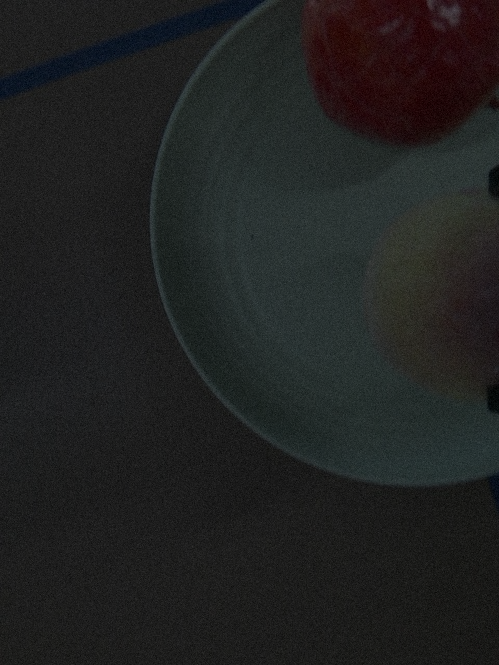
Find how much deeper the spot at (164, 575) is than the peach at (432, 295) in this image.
Approx. 0.103 m.
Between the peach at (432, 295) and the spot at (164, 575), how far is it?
Approx. 0.205 m.
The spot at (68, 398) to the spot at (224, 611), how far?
Approx. 0.142 m.
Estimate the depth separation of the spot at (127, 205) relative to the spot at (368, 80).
Approx. 0.067 m.
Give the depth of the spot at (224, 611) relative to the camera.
Approx. 0.259 m.
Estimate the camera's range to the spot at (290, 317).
Approx. 0.234 m.
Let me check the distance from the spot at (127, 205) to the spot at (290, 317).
Approx. 0.102 m.
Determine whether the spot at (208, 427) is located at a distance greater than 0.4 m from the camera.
No.
